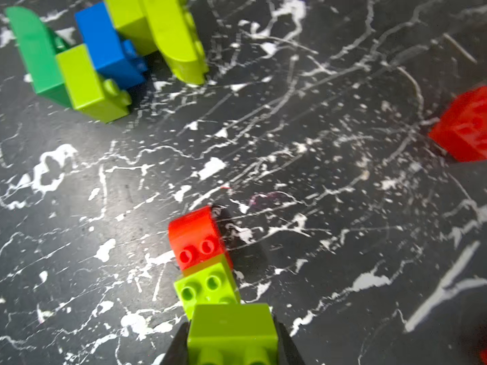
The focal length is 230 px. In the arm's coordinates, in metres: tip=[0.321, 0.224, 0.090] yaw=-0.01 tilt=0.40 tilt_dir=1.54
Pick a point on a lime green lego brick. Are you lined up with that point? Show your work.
Lime green lego brick: at (233, 337)
Where the gripper would land: (236, 335)
Offset right in the image ≈ -0.001 m
Offset up in the image ≈ 0.010 m
Image right, in the arm's axes = (cos(yaw), sin(yaw)) = (cos(-0.01), sin(-0.01)) = (1.000, -0.010)
Image up, in the arm's axes = (-sin(yaw), cos(yaw)) = (0.010, 1.000)
Move = offset right × image right + offset up × image up = -0.001 × (1.000, -0.010) + 0.010 × (0.010, 1.000) = (-0.001, 0.010) m
Goal = tip + move = (0.321, 0.224) + (-0.001, 0.010) = (0.320, 0.234) m
Distance to move = √((-0.001)² + 0.010²) = 0.010 m
Lined up (within 0.02 m)? 0.010 < 0.02, so yes
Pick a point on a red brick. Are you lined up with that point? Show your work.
Red brick: at (197, 239)
Where the gripper would land: (236, 335)
Offset right in the image ≈ -0.026 m
Offset up in the image ≈ 0.027 m
Image right, in the arm's axes = (cos(yaw), sin(yaw)) = (cos(-0.01), sin(-0.01)) = (1.000, -0.010)
Image up, in the arm's axes = (-sin(yaw), cos(yaw)) = (0.010, 1.000)
Move = offset right × image right + offset up × image up = -0.026 × (1.000, -0.010) + 0.027 × (0.010, 1.000) = (-0.026, 0.027) m
Goal = tip + move = (0.321, 0.224) + (-0.026, 0.027) = (0.295, 0.251) m
Distance to move = √((-0.026)² + 0.027²) = 0.037 m
Lined up (within 0.02 m)? 0.037 ≥ 0.02, so no
